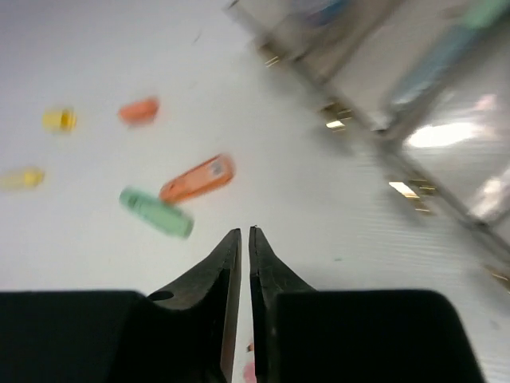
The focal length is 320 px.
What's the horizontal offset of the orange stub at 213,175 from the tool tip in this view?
1.4 inches left.
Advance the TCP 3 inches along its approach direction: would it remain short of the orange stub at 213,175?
Yep.
